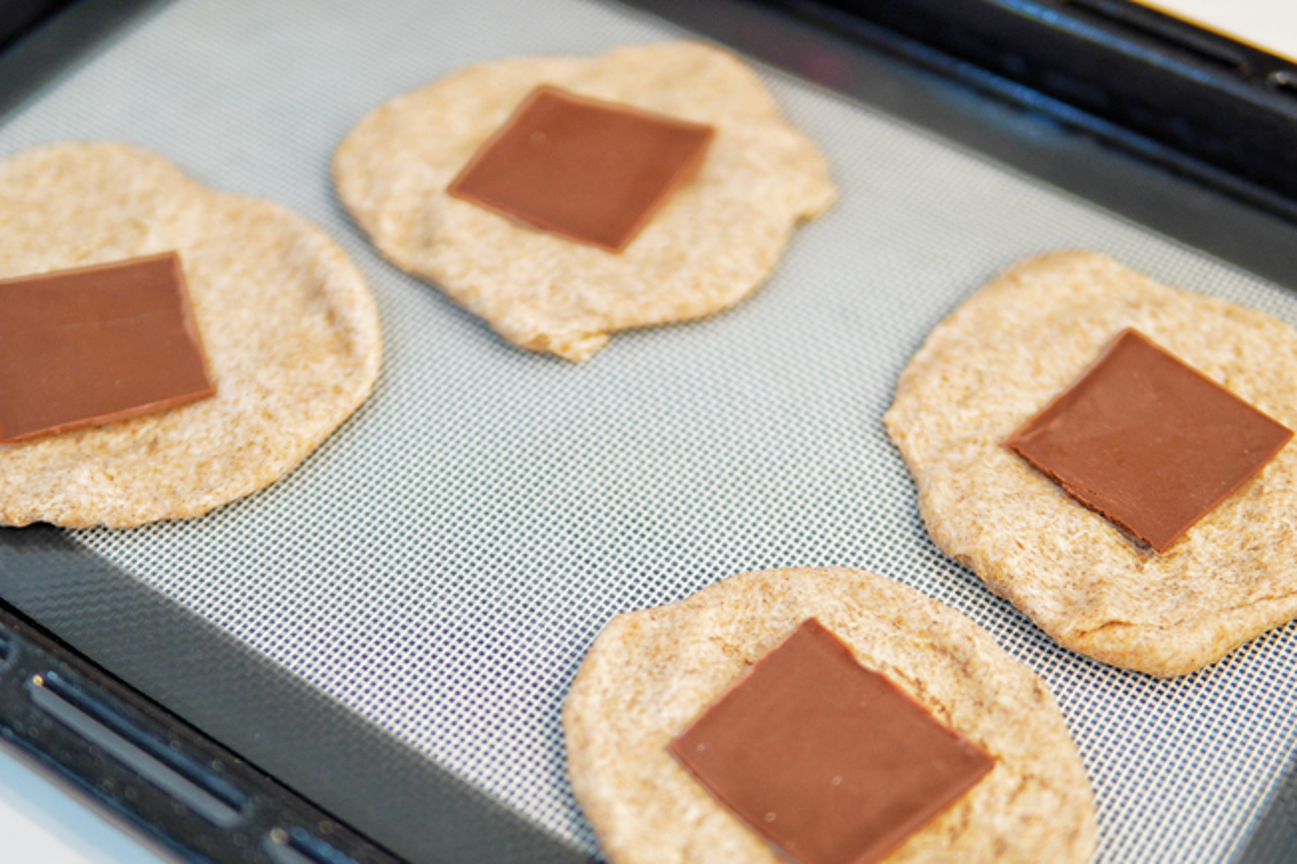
Input: What's the depth of the whole wheat dough round @ x=561, y=269 in this frame (meters)? Leave out the unit.
Output: 0.336
Input: What's the range from the camera to point x=1145, y=735 (meters)? Leave out the unit.
Output: 0.287
Input: Between the milk chocolate piece @ x=829, y=759 and the whole wheat dough round @ x=561, y=269, what's the distance (meters)? Leave out the unit.
Output: 0.121
Input: Which is farther out, point x=908, y=201 or the milk chocolate piece @ x=829, y=759?
Output: point x=908, y=201
